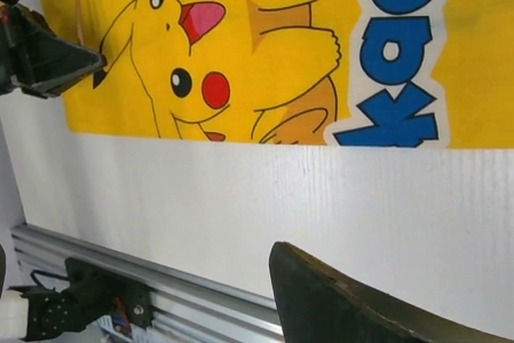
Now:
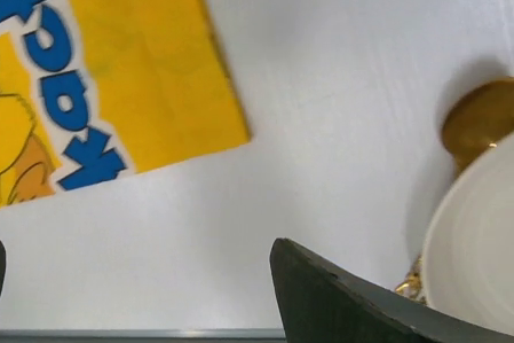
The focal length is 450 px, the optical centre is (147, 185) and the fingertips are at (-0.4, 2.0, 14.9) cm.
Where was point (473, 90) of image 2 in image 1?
out of view
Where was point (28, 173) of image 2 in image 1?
[301, 116]
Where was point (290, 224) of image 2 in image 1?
out of view
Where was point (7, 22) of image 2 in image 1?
out of view
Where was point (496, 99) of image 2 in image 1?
out of view
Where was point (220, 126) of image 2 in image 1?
out of view
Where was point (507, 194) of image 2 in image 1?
out of view
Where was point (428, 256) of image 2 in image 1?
out of view
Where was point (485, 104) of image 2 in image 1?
out of view
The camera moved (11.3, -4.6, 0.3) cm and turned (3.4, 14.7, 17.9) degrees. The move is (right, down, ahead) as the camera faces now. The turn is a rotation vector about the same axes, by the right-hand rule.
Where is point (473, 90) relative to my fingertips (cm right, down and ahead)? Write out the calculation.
Same point in image 1: out of view, so can't triangulate
Depth ≈ 22.3 cm
Right of the camera ≈ 16.4 cm
Down from the camera ≈ -4.8 cm
Offset = (right, down, depth) - fingertips = (16.4, -4.8, 22.3) - (-0.4, 2.0, 14.9) = (16.8, -6.8, 7.4) cm
Between the fingers? no
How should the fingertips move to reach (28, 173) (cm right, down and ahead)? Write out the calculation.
Same point in image 1: (301, 116)
Lens distortion: small
With the camera's turn undone = (301, 116) rotated by (-3.4, -14.7, -17.9) degrees = (158, 121)
Shift in x = 158 - 28 = 130 px
Pixels from centre = 158 - 147 = 11 px
Depth = (focal length · move right - pixels from centre · move ahead) / shift = (450 · 11.3 - 11 · 0.3) / 130 = (5085 - 3.3) / 130 = 5081.7 / 130 = 39.1 cm
Right of the camera = (x - centre x) · depth / focal length = (28 - 147) · 39.1 / 450 = -10.3 cm
Down from the camera = (y - centre y) · depth / focal length = (173 - 185) · 39.1 / 450 = -1.0 cm
Offset = (right, down, depth) - fingertips = (-10.3, -1.0, 39.1) - (-0.4, 2.0, 14.9) = (-9.9, -3.0, 24.2) cm
Between the fingers? no
